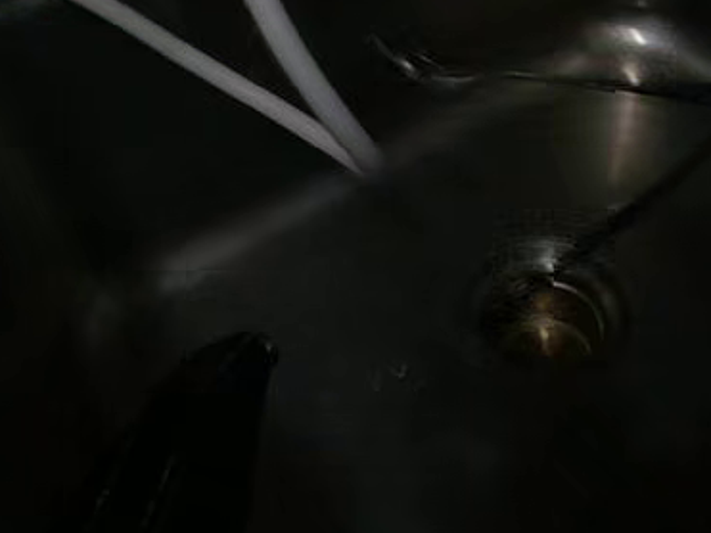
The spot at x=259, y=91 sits 31.7 centimetres from the camera.
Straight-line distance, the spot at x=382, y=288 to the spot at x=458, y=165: 10.3 centimetres.
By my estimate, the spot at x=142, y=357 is 42.6 centimetres from the camera.
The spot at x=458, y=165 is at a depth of 49.2 centimetres.
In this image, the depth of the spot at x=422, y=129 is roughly 50.3 centimetres.
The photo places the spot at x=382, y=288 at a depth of 44.5 centimetres.
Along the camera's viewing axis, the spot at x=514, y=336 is 41.2 centimetres out.
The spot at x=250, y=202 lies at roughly 46.7 centimetres from the camera.
